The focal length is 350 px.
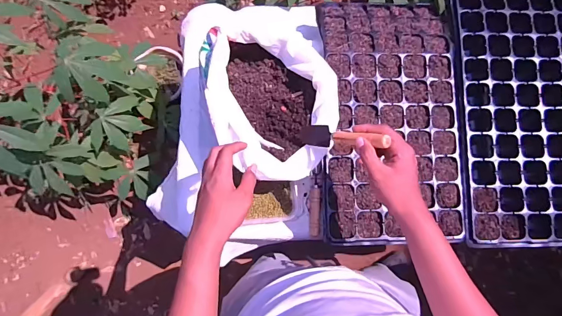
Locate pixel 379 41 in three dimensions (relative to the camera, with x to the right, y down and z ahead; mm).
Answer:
(202, -236, 703)

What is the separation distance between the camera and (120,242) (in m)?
1.407

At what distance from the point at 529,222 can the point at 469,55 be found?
34.8 cm

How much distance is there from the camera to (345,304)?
0.372 metres

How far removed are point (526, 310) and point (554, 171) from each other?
990mm

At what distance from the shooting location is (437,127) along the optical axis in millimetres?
675

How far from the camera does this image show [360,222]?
0.647 metres

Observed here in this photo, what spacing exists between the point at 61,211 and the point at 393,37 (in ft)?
4.502

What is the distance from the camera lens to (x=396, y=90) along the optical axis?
0.686m

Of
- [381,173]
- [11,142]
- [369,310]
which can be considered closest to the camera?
[369,310]

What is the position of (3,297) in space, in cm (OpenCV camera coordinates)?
(-109.6, 55.7, 144.8)

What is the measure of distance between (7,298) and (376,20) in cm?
170.2

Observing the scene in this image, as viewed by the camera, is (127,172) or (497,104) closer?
(497,104)

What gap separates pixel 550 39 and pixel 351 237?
579 millimetres

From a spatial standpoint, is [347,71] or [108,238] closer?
[347,71]

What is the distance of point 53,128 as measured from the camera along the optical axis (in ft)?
3.084

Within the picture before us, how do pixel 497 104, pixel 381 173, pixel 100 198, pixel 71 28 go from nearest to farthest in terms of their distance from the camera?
pixel 381 173, pixel 497 104, pixel 71 28, pixel 100 198

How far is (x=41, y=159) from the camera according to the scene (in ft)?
2.952

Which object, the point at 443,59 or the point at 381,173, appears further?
the point at 443,59

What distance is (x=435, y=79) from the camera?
687mm

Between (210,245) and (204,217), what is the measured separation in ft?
0.121

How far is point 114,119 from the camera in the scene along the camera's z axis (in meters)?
0.946

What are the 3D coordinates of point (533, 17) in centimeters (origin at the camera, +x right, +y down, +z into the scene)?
(52.7, -29.2, 69.8)
